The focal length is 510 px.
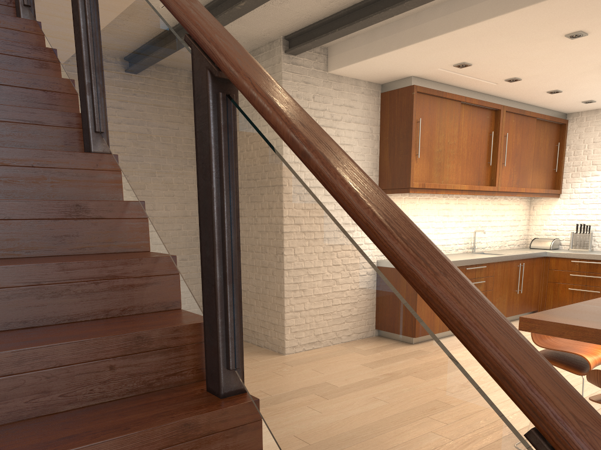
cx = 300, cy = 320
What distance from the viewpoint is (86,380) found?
1399 millimetres

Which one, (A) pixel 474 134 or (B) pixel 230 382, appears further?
(A) pixel 474 134

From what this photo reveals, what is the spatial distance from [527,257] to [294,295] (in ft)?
21.0

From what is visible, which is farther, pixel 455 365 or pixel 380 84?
pixel 380 84

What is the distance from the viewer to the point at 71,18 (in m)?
2.16

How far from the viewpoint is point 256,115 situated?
5.14 meters

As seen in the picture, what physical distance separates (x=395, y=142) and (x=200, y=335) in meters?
4.54

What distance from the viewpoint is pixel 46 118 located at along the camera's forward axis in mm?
2119

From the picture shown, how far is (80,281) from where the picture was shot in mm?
1587

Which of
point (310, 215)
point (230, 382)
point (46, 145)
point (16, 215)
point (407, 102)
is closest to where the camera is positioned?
point (310, 215)

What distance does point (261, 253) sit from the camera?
50.1 inches

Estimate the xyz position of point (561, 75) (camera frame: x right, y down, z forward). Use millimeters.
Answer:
(2660, -2495, 5204)

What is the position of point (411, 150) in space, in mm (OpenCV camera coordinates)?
(1151, -1764, 5321)

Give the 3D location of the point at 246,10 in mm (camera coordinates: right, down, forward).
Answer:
(-392, -2264, 3737)

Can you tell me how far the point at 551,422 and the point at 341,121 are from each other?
5.06 meters

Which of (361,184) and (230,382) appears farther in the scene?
(230,382)

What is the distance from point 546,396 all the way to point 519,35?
4303 millimetres

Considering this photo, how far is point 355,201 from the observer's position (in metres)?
0.93

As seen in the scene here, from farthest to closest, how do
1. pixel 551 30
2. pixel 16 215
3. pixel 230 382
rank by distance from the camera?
1. pixel 551 30
2. pixel 16 215
3. pixel 230 382

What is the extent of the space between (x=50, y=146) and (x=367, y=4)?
2.91m

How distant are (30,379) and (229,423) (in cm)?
52

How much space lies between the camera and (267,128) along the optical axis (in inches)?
198

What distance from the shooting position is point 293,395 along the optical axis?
1241 millimetres
